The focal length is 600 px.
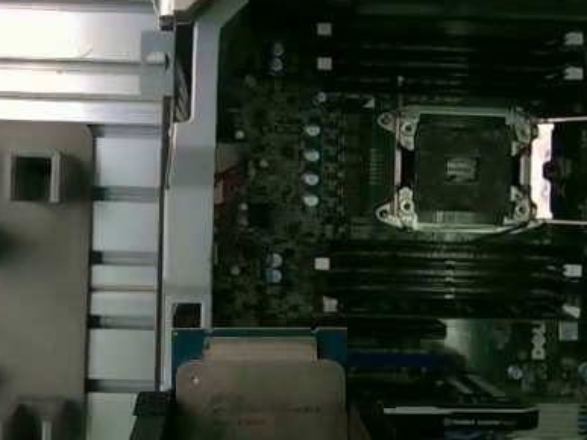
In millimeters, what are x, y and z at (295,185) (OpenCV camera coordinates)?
(0, -21, 361)

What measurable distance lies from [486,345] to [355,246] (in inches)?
3.93

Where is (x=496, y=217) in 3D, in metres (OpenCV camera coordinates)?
(0.121, -0.002, 0.378)

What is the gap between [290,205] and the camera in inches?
14.23

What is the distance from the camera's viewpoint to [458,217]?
1.230ft

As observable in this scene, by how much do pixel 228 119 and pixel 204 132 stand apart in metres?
0.138

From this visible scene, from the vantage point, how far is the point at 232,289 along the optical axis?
0.358 m

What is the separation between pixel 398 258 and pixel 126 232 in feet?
0.545

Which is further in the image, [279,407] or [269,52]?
[269,52]

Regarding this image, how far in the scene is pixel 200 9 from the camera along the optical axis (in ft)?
0.715

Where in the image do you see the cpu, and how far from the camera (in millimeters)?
(263, 439), 153 millimeters

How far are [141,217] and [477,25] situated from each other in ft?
0.772

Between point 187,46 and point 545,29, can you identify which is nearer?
point 187,46

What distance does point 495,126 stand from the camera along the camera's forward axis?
1.227 feet

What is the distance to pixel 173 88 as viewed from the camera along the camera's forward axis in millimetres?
219

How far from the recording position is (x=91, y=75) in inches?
14.25

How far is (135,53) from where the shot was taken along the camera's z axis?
36.5 centimetres

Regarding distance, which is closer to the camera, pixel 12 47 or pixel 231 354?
pixel 231 354
